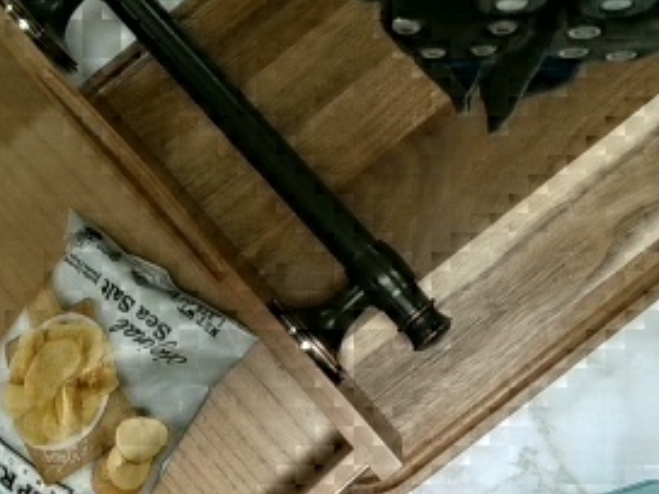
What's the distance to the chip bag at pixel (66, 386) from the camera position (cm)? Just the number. 37.3
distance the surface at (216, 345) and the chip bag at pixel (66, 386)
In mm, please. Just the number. 76
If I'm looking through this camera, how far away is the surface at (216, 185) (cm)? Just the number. 44.7
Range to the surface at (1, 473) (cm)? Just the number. 38.8
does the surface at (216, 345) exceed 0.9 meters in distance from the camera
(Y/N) N
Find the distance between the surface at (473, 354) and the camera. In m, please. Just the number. 0.426
